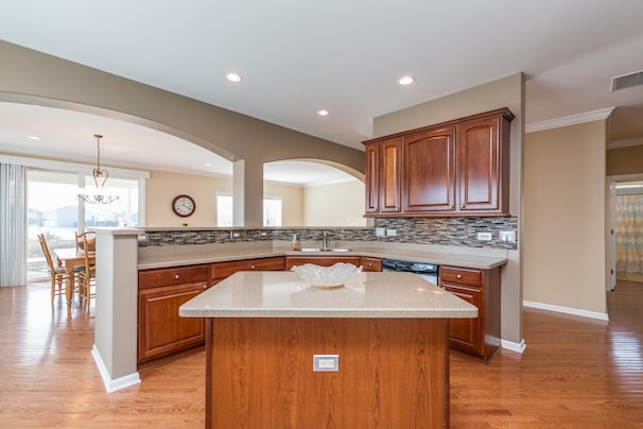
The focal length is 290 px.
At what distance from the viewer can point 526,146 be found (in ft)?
14.1

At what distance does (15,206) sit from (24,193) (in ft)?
0.91

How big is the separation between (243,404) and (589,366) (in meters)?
2.92

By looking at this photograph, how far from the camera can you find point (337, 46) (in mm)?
2364

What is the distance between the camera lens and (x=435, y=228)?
11.3ft

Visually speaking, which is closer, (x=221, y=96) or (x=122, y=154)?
(x=221, y=96)

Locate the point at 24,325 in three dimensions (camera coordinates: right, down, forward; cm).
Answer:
(-346, 130, 327)

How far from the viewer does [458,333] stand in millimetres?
2640

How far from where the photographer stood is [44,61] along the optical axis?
239 centimetres

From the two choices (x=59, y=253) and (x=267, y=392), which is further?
(x=59, y=253)

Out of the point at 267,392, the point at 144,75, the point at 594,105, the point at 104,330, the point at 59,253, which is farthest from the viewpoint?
the point at 59,253

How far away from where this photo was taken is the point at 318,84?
10.0ft

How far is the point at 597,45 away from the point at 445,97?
125 cm

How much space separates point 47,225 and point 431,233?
725 centimetres

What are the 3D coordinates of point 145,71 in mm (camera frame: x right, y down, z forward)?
(-1680, -1362, 2716)

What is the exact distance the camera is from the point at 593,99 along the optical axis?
3334 mm

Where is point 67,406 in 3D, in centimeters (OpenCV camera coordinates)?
(-170, 128, 188)

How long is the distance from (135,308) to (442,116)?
357cm

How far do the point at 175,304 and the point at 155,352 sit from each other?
0.40 metres

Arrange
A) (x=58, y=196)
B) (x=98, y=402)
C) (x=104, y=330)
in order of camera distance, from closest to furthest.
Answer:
(x=98, y=402) → (x=104, y=330) → (x=58, y=196)

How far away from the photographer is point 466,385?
219cm

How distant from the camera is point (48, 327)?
3227mm
